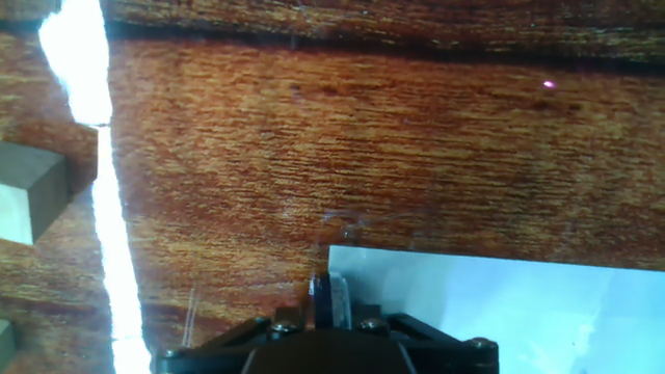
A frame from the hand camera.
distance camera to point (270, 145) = 211 millimetres
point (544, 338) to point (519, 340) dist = 14 millimetres
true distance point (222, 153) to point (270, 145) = 23 millimetres
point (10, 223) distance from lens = 200 millimetres
